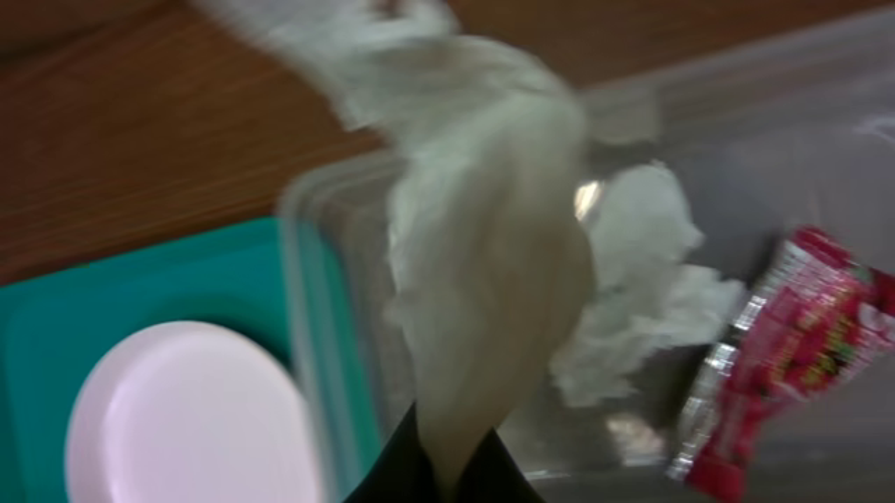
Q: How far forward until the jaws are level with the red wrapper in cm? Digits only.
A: 10.9
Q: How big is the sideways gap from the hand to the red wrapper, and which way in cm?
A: 17.6 right
